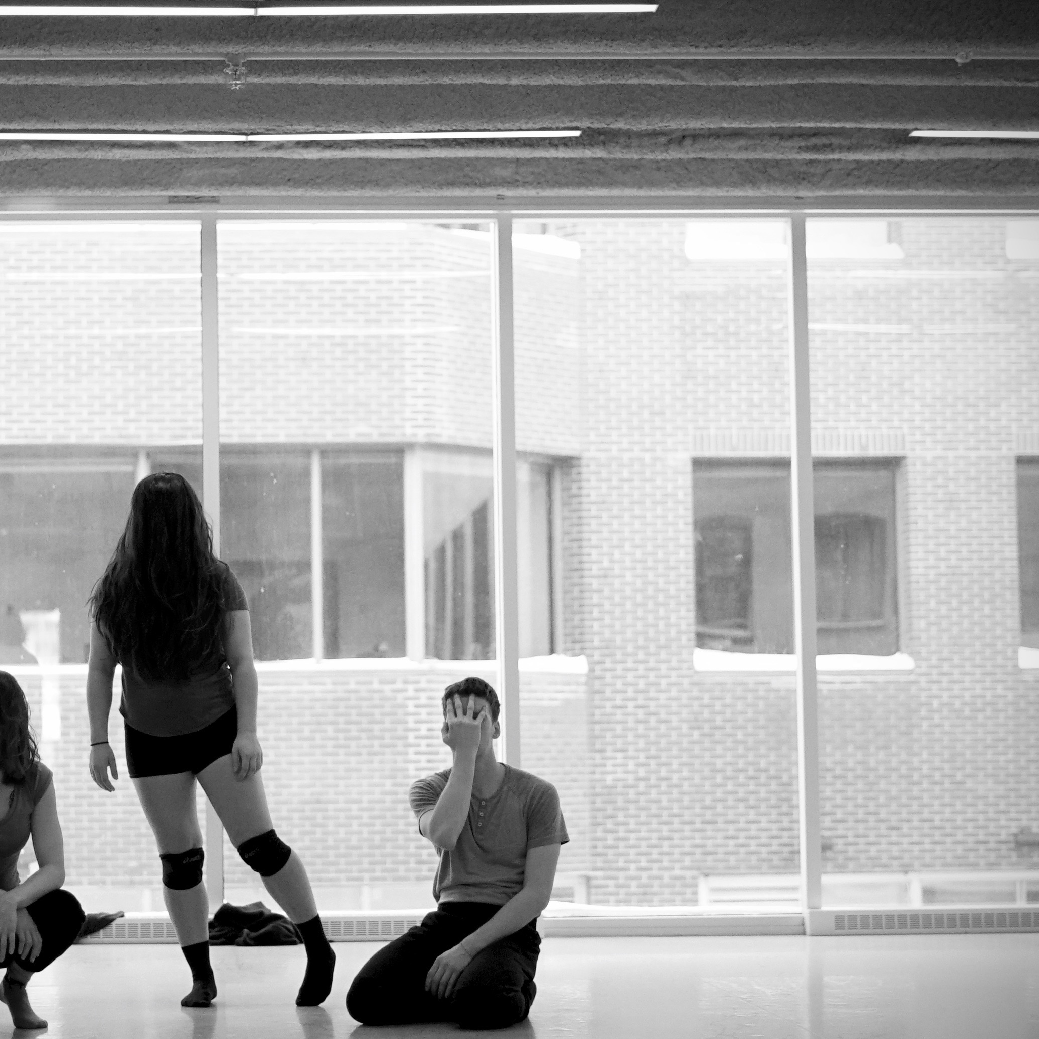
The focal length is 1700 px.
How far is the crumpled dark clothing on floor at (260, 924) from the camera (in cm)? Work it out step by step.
Edges: (208, 924), (294, 924)
True span ≈ 30.4 cm
Span in the image = 294 − 208 = 86 px
Depth = focal length × true span ÷ span in the image = 1700 × 30.4 ÷ 86 = 600.9 cm
